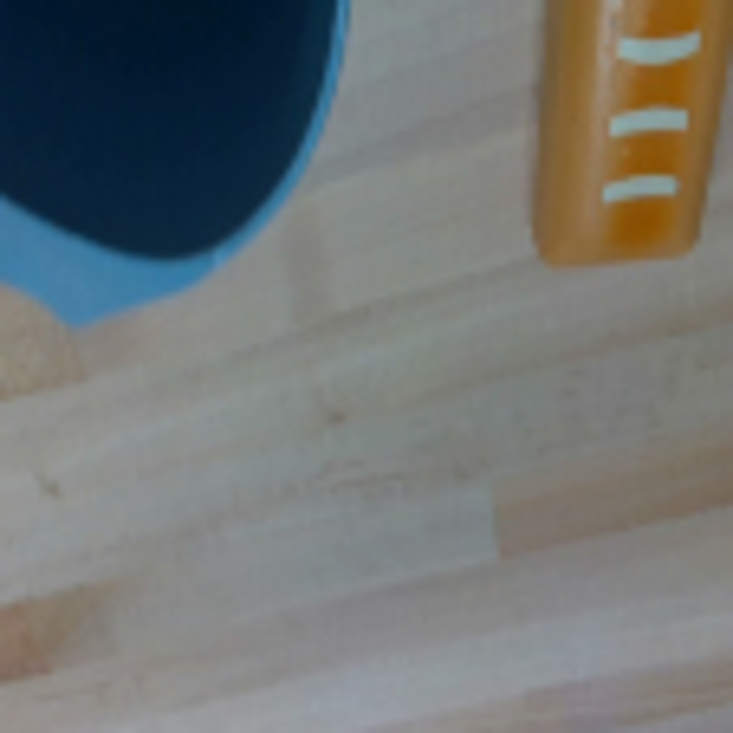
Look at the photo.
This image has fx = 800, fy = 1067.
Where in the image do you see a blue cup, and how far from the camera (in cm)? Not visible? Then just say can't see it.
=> (139, 107), 15.6 cm
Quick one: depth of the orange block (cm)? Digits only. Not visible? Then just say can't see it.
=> 21.1
